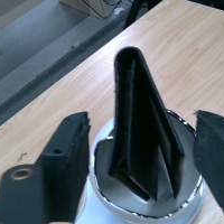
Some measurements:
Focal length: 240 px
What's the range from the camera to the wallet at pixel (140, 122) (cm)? That's 18.3 cm.
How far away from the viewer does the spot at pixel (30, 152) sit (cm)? Somewhere near 42.4 cm.
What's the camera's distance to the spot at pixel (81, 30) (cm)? Close to 164.2 cm.
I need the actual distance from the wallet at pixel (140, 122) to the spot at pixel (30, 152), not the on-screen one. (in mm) Somewhere around 297 mm.
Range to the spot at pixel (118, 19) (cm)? 162.8 cm.
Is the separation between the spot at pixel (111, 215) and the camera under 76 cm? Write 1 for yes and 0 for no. 1
